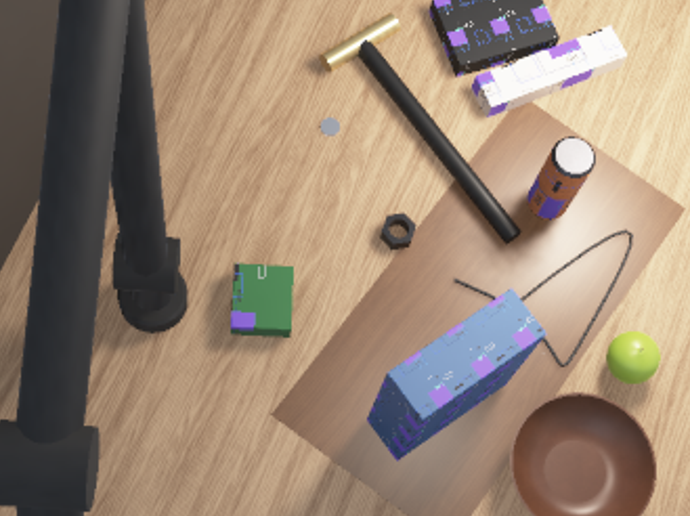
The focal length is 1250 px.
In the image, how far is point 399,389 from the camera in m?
1.27

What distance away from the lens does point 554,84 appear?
1.62 metres

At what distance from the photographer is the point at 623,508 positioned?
143.9 centimetres

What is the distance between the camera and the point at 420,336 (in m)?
1.51

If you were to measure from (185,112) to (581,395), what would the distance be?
60.4cm

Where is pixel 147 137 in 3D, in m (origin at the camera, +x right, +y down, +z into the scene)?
(-0.173, -0.105, 1.111)

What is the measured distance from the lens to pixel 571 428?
1483 mm

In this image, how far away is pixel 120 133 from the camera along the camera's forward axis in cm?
109.0

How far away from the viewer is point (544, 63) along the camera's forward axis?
5.334 ft

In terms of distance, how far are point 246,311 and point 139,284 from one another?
0.16m

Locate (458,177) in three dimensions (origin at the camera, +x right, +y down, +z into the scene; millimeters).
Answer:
(141, -100, 1573)

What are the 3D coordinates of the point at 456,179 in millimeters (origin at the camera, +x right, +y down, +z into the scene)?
(139, -98, 1578)

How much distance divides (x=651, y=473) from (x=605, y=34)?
57.9cm

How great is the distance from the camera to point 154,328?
1.47m

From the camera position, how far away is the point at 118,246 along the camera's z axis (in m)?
1.35
